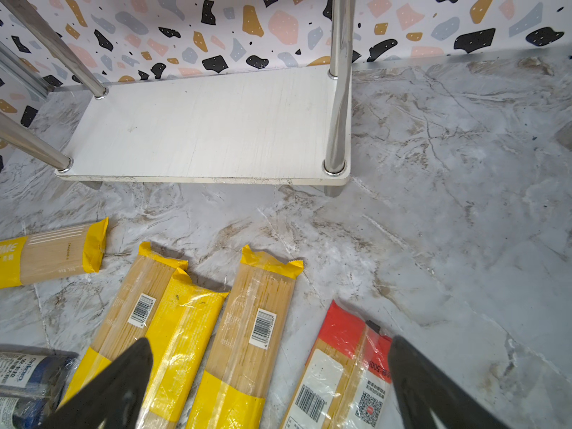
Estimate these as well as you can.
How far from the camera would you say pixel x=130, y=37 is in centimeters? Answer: 49.8
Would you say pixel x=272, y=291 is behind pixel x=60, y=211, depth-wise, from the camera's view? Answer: no
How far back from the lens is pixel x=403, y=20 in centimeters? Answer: 42.7
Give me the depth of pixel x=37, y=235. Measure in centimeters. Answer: 40.0
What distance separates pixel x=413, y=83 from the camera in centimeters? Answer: 43.1
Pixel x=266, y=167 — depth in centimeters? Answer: 33.3
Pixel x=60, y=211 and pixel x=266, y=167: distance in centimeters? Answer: 43.7
